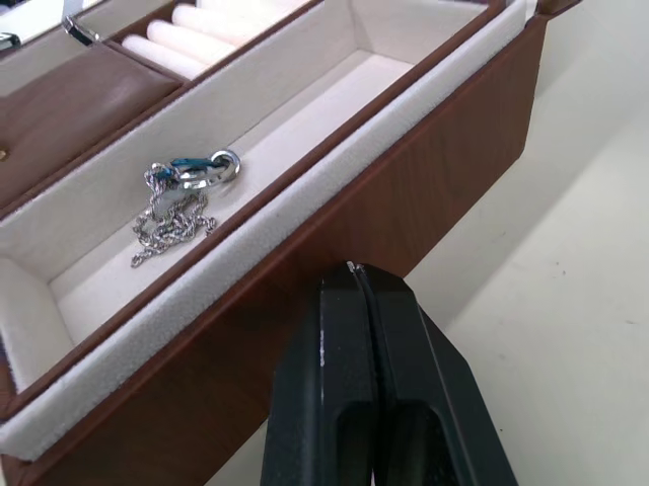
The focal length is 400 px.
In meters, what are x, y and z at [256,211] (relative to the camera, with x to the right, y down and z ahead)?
(-0.014, -0.006, 0.081)

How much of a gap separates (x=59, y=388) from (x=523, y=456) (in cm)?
9.8

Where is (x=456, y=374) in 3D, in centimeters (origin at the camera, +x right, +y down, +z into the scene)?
(2.1, 2.1, 6.2)

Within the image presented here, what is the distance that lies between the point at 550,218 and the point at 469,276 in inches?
1.39

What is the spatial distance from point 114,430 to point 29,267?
0.286 feet

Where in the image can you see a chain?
(177, 208)

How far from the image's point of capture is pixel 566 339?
0.348ft

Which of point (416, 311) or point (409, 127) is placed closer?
point (416, 311)

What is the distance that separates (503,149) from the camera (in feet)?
0.448

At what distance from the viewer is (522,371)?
0.104 meters

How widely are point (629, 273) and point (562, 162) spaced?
0.151 ft

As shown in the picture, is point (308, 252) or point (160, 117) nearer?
point (308, 252)

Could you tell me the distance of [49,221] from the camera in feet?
0.416

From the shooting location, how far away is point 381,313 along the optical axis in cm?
6.9

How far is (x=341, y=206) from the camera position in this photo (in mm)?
88

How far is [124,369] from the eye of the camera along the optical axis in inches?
2.95

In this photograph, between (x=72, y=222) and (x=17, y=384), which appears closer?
(x=17, y=384)

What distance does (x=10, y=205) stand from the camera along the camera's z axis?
121 mm
